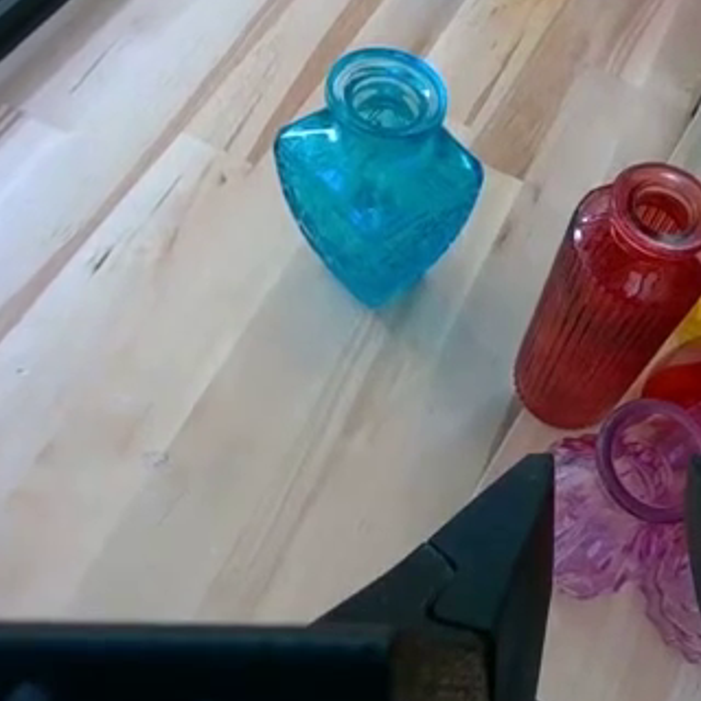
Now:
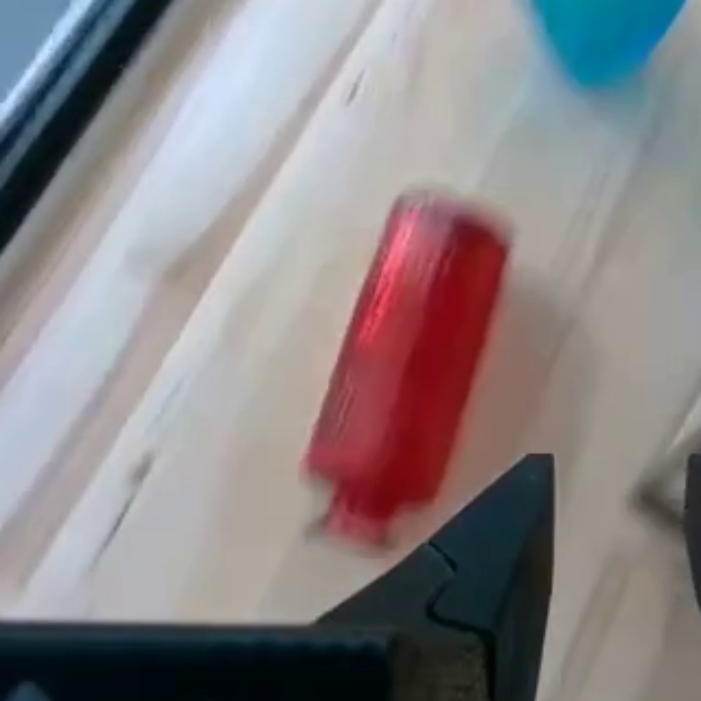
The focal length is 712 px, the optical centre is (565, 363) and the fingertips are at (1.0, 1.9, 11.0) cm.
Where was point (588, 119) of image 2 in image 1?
[347, 299]
